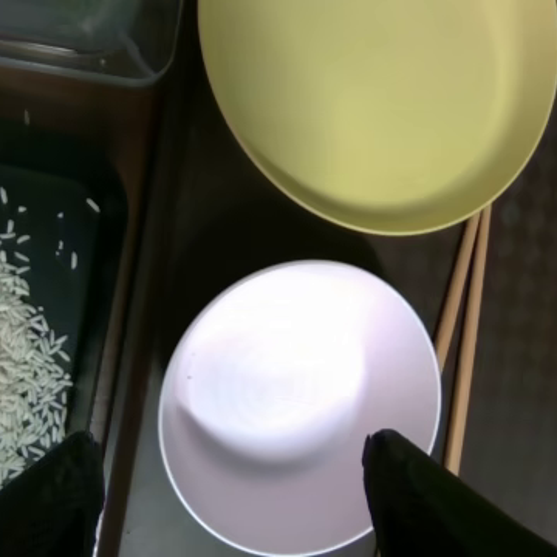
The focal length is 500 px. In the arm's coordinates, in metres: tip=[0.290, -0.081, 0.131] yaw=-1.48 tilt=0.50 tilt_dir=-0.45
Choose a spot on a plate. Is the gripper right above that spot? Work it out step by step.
Plate: at (304, 369)
Spot straight below the gripper: (145, 344)
Offset right in the picture ~ 0.076 m
Offset up in the picture ~ -0.014 m
Picture right, in the arm's axes = (cos(yaw), sin(yaw)) = (cos(-1.48), sin(-1.48)) = (0.091, -0.996)
Picture up, in the arm's axes = (-sin(yaw), cos(yaw)) = (0.996, 0.091)
Move = offset right * picture right + offset up * picture up = 0.076 * (0.091, -0.996) + (-0.014) * (0.996, 0.091) = (-0.007, -0.077) m
Target = tip + move = (0.290, -0.081) + (-0.007, -0.077) = (0.283, -0.158) m
Length of the move = sqrt((-0.007)**2 + (-0.077)**2) = 0.077 m
Lined up (within 0.02 m)? 0.077 >= 0.02, so no
